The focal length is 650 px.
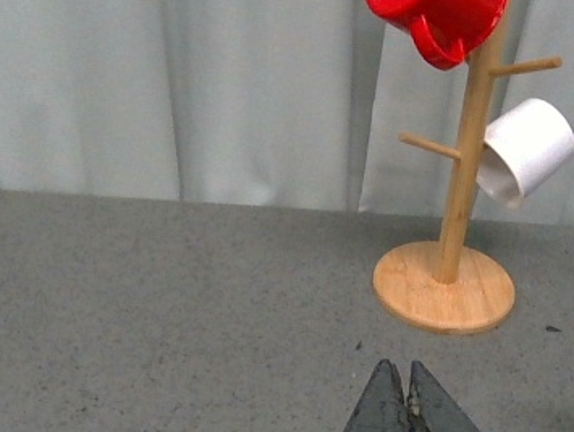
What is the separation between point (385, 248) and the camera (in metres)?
0.646

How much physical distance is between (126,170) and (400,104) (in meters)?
0.298

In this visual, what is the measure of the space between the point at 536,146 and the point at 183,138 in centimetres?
36.1

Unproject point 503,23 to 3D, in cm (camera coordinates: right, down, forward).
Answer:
(15.4, -13.6, 45.7)

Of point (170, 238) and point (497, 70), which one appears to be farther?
point (170, 238)

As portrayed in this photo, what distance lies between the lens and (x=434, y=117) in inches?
25.04

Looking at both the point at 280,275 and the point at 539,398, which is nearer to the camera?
the point at 539,398

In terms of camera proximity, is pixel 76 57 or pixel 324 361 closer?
pixel 324 361

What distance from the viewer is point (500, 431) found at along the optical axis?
44.1 cm

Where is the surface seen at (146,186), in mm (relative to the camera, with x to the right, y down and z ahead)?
(-151, -30, 718)

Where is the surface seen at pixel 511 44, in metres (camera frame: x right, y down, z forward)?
(0.209, -0.158, 0.598)

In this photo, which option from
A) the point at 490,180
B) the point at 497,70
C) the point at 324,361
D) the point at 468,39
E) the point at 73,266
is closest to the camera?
the point at 468,39

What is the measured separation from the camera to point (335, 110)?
0.653 meters

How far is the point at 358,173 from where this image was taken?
692mm

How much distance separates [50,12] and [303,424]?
450mm

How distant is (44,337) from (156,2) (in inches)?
12.55

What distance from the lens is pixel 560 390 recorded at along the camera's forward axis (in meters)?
0.476

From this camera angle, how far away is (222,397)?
0.467m

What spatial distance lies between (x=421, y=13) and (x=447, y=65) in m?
0.037

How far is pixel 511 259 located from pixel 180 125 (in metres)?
0.367

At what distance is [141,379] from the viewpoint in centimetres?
48.3

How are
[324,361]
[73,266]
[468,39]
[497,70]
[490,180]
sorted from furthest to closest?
1. [73,266]
2. [490,180]
3. [324,361]
4. [497,70]
5. [468,39]

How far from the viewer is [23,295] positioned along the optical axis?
1.874 feet
